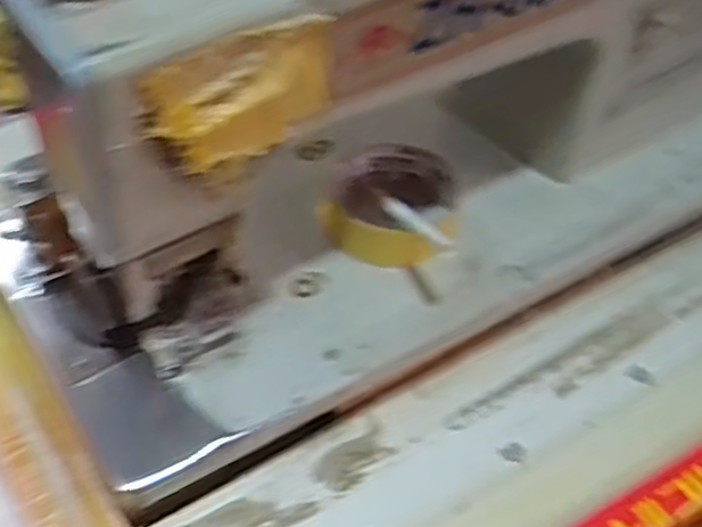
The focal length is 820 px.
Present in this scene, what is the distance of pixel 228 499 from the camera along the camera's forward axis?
458mm

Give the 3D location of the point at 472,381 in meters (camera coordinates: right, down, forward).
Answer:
(0.072, 0.075, 0.543)

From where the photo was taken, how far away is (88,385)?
17.20 inches

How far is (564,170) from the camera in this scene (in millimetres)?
580

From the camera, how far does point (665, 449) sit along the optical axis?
0.513 m

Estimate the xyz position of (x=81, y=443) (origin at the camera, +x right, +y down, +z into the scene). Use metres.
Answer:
(-0.148, 0.100, 0.430)

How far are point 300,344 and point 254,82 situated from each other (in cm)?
17.4

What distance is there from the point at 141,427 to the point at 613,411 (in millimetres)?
280

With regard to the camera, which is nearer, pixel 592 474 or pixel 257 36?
pixel 257 36

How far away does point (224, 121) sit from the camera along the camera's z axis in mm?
349

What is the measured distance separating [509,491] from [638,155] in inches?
9.28

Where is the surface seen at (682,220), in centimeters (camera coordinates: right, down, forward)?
(21.0, -2.7, 60.8)

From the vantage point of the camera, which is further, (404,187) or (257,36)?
(404,187)

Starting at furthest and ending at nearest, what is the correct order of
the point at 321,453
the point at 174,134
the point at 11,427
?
1. the point at 321,453
2. the point at 11,427
3. the point at 174,134

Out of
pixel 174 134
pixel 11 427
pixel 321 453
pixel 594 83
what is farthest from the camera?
pixel 594 83

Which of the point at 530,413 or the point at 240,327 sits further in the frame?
the point at 530,413

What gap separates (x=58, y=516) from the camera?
1.311 ft

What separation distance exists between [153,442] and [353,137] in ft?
0.947

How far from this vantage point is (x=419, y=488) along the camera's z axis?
0.478 m

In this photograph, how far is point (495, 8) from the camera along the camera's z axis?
0.431m

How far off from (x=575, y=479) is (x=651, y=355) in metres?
0.109

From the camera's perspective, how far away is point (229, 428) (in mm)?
435

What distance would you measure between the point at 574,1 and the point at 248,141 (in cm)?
20.9
